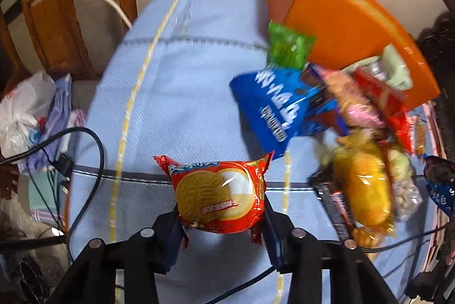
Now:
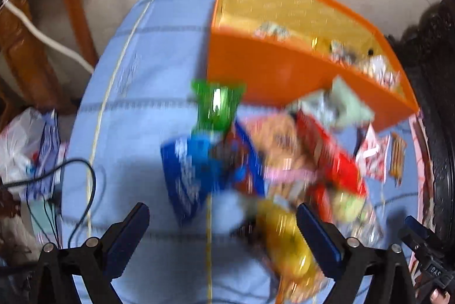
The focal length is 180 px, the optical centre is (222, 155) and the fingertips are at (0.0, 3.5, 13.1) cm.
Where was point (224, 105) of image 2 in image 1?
[300, 47]
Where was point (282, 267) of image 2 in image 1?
[363, 216]
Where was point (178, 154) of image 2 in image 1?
[262, 83]
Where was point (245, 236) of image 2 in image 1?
[323, 185]
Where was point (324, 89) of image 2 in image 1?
[377, 56]
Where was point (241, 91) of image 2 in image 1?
[313, 40]
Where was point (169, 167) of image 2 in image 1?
[247, 97]
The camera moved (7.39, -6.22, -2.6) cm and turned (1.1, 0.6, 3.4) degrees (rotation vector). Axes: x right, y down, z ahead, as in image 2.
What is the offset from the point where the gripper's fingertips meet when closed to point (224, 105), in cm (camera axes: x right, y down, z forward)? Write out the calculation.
Match in image 1: (300, 47)
Lens distortion: too large to triangulate
Estimated depth: about 18.6 cm
Right of the camera = (x - centre x) * depth / focal length = (224 - 222) * 18.6 / 180 = 0.2 cm
Down from the camera = (y - centre y) * depth / focal length = (105 - 155) * 18.6 / 180 = -5.2 cm
From the fingertips = (right, down, depth) - fingertips = (0.2, -5.2, 18.6) - (0.0, 3.5, 13.1) = (0.2, -8.7, 5.5) cm
Between the fingers? no
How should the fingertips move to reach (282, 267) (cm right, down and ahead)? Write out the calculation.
Match in image 1: (363, 216)
Lens distortion: too large to triangulate
Estimated depth: about 14.4 cm
Right of the camera: about 5.8 cm
Down from the camera: about 10.9 cm
From the fingertips = (right, down, depth) - fingertips = (5.8, 10.9, 14.4) - (0.0, 3.5, 13.1) = (5.8, 7.4, 1.3) cm
Between the fingers? no
